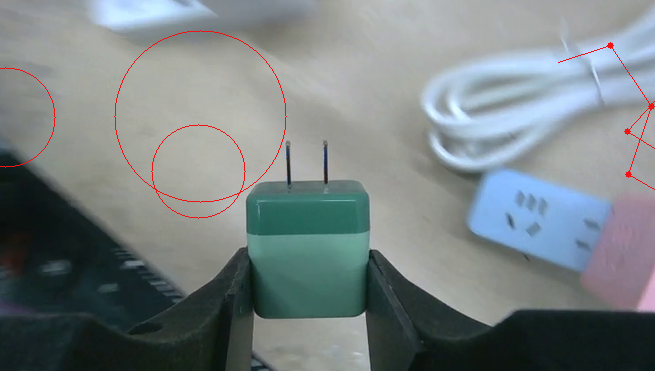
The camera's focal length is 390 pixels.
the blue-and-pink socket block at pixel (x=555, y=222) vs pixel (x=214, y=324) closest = pixel (x=214, y=324)
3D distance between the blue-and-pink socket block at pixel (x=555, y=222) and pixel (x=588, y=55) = 9.6 centimetres
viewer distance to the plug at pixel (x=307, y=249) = 12.6 centimetres
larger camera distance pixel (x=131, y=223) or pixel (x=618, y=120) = pixel (x=131, y=223)
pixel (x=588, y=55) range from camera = 21.8 centimetres
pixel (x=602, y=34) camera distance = 24.2 centimetres
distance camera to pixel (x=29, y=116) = 33.4 centimetres
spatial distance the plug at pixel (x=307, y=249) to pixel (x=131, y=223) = 24.7 centimetres
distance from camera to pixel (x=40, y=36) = 32.8 centimetres
